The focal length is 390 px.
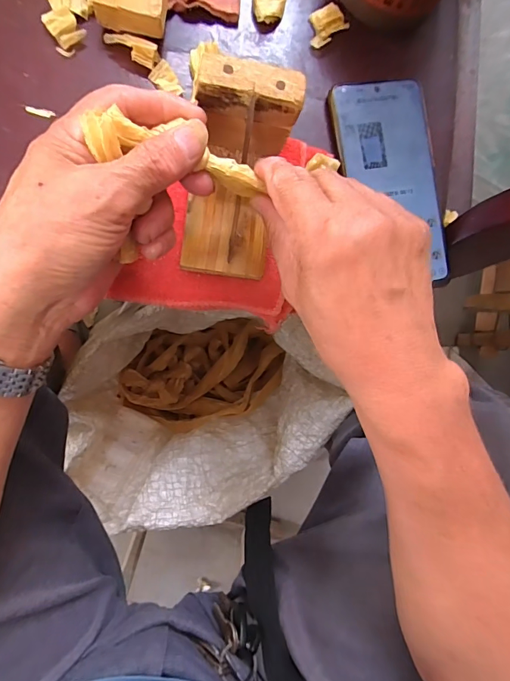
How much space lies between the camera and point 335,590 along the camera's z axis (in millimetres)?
312

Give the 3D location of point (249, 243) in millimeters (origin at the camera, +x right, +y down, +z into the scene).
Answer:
(-4, -68, 277)

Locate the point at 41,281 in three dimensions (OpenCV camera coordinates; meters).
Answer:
(-0.100, -0.027, 0.183)

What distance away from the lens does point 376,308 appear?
7.40 inches

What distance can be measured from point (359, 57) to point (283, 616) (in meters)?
0.463

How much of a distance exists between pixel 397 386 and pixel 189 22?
30.8cm

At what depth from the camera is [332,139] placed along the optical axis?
30.8 cm

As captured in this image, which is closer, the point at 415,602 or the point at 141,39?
the point at 415,602

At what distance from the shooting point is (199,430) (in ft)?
1.742

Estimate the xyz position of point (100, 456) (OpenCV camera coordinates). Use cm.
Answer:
(-19.3, 14.5, 49.0)

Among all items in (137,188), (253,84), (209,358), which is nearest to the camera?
(137,188)

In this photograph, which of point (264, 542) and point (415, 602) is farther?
point (264, 542)

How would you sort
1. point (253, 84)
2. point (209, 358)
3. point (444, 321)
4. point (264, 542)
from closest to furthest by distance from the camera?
point (253, 84), point (264, 542), point (209, 358), point (444, 321)

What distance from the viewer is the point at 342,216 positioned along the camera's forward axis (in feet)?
0.607

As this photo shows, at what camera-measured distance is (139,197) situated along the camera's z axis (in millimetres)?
191

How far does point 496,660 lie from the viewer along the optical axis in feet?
0.697

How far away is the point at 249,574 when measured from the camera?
37.9 cm

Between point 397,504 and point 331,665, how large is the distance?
0.169 m

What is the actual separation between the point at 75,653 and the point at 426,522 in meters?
0.296

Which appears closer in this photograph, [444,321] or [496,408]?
[496,408]

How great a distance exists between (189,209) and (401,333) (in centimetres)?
16.7

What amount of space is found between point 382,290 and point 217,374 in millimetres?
424

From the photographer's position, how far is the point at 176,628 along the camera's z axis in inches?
12.92
